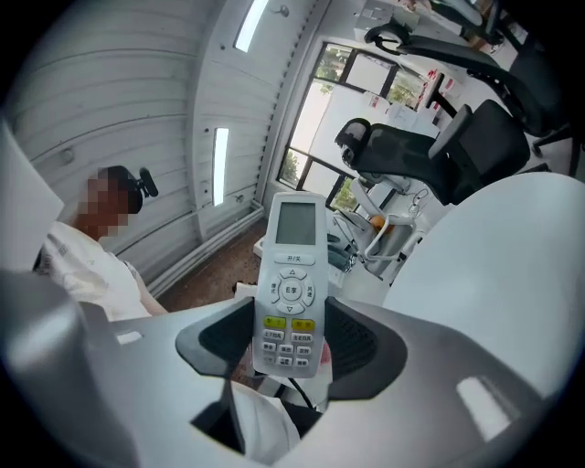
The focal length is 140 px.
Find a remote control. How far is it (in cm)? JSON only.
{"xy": [289, 306], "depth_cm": 8.7}
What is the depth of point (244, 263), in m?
2.968
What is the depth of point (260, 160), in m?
3.285
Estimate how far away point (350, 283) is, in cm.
227.9
